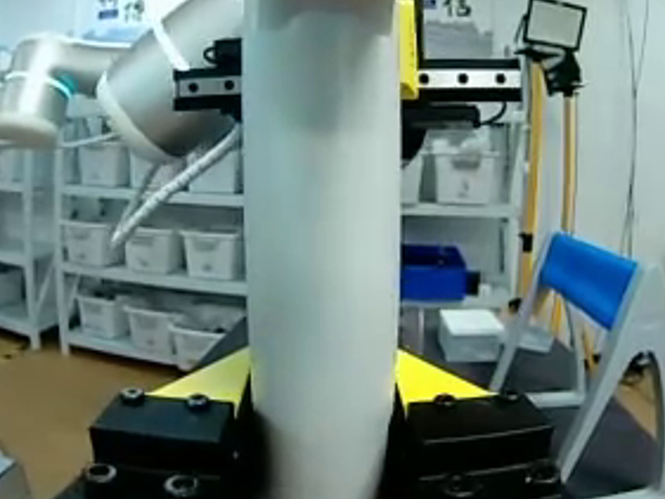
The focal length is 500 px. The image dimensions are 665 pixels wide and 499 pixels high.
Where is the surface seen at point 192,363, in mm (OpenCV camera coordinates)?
(-654, 554, 2275)

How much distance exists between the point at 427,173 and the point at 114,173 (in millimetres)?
1551

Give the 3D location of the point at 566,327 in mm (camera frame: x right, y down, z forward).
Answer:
(1265, 462, 2495)

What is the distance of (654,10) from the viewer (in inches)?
92.74

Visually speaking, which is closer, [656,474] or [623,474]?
[656,474]

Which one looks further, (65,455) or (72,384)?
(72,384)

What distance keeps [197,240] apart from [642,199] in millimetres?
2484

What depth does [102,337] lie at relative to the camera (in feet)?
8.30

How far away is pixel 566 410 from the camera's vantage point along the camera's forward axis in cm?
66.5

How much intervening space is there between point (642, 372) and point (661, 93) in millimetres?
1649

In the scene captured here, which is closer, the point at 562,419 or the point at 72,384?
the point at 562,419

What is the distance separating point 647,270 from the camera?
370mm

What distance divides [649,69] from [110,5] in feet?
11.27

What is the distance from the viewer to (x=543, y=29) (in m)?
1.76

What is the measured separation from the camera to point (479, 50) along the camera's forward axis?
2.52 metres

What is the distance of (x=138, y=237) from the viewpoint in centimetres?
235.6

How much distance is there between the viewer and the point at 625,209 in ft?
8.33
